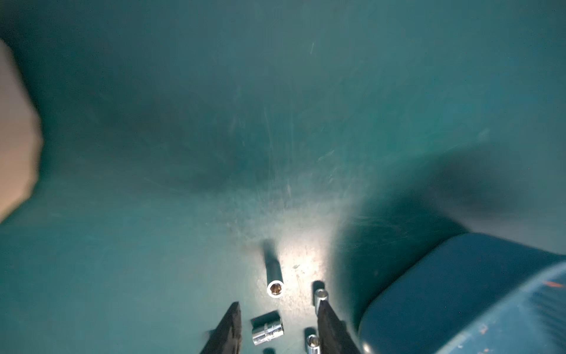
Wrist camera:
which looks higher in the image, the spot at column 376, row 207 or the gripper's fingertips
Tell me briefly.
In the image, the spot at column 376, row 207 appears higher than the gripper's fingertips.
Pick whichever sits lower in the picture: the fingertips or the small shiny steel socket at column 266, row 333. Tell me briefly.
In the picture, the small shiny steel socket at column 266, row 333 appears lower than the fingertips.
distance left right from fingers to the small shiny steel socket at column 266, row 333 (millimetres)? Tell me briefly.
About 12 mm to the left.
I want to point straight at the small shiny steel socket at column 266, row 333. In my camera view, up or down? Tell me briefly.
Down, toward the small shiny steel socket at column 266, row 333.
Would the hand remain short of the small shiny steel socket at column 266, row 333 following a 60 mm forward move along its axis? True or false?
false
